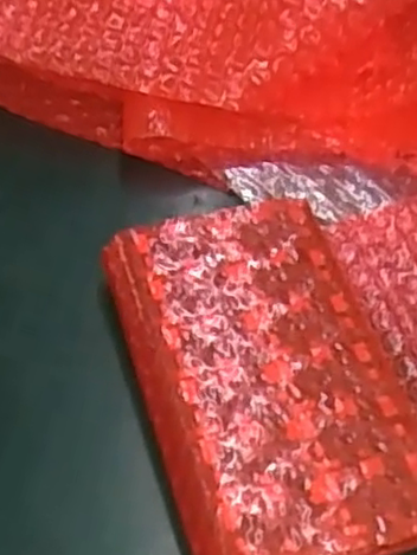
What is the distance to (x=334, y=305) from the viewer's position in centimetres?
30.8

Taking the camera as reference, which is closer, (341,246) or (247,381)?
(247,381)

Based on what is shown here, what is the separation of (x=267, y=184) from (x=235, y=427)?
0.449ft

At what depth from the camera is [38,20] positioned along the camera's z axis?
0.38 m

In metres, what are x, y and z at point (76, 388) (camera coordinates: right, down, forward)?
(-0.052, 0.044, 0.316)

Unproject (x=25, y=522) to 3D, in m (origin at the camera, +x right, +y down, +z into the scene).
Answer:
(-0.065, 0.086, 0.284)

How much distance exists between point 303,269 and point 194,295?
4.6cm

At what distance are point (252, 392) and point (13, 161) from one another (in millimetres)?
177

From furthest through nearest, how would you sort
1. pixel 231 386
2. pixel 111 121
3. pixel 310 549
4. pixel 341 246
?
pixel 111 121 → pixel 341 246 → pixel 231 386 → pixel 310 549

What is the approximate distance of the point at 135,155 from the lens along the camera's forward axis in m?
0.37

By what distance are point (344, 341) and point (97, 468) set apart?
103 millimetres

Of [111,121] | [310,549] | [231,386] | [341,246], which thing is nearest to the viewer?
[310,549]

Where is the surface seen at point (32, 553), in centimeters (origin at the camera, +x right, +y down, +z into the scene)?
(-6.0, 9.5, 27.7)

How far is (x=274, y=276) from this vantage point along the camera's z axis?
1.024 feet

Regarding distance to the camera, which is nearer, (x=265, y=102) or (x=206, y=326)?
(x=206, y=326)

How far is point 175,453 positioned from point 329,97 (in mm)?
192

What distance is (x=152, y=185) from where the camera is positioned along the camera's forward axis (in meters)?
0.37

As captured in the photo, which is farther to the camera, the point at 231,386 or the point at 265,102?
the point at 265,102

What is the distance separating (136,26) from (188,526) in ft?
0.75

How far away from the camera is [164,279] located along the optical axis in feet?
1.00

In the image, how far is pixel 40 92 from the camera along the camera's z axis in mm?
390

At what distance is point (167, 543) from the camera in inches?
11.08

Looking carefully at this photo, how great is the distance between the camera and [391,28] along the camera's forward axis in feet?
1.26
